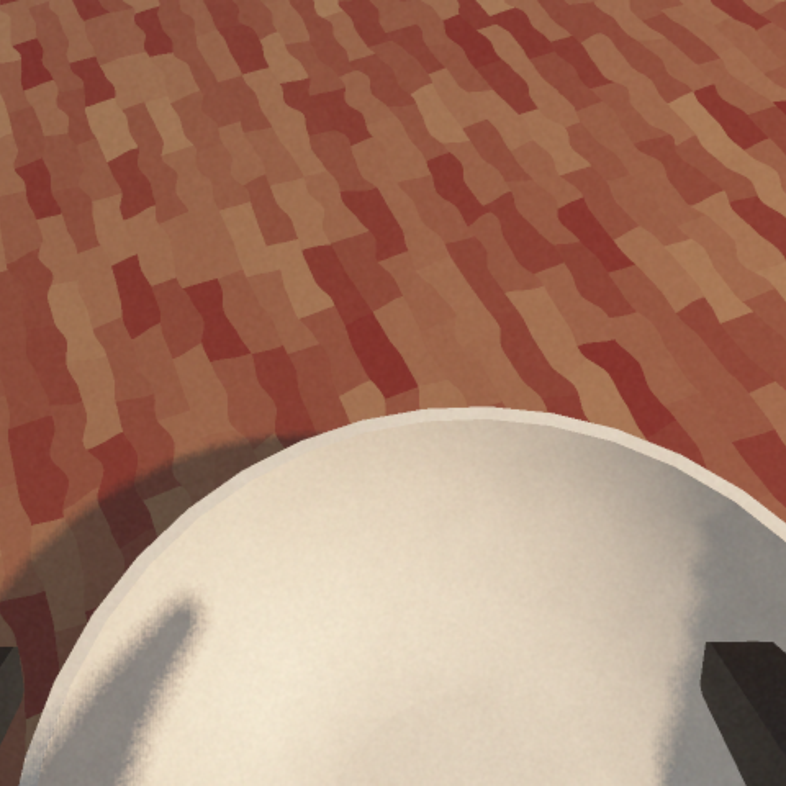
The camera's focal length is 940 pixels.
Aligning the TCP with the point at x=621, y=773 requires a shift to the right.
The gap from the gripper tips to the point at x=755, y=146 is around 25.4 cm.
The distance from the fingertips to the point at x=470, y=442 is 10.4 cm.
The approach depth from the fingertips to the point at x=621, y=773 is about 7.1 cm.
In the end effector frame, the vertical misalignment between the approach axis and the point at x=621, y=773 is 7.6 cm down.
